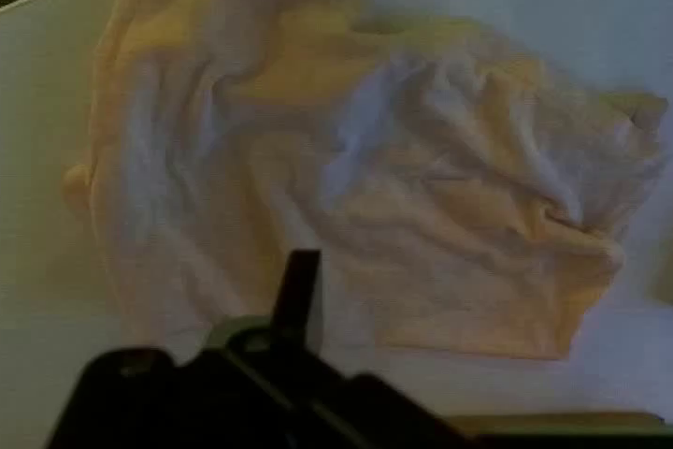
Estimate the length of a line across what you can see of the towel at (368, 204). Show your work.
Physical size ≈ 39.9 cm
Edge pixels: (95, 89), (595, 300)
Size in the image = √((595 − 95)² + (300 − 89)²) = 543 px
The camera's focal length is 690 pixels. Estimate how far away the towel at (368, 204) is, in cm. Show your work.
Depth = focal length × physical size / size in the image = 690 × 39.9 / 543 = 50.7 cm
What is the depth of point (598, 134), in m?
0.489
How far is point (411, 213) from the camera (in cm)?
50.4
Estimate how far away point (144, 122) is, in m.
0.456
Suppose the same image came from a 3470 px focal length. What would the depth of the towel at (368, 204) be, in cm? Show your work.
Depth = focal length × physical size / size in the image = 3470 × 39.9 / 543 = 255.0 cm
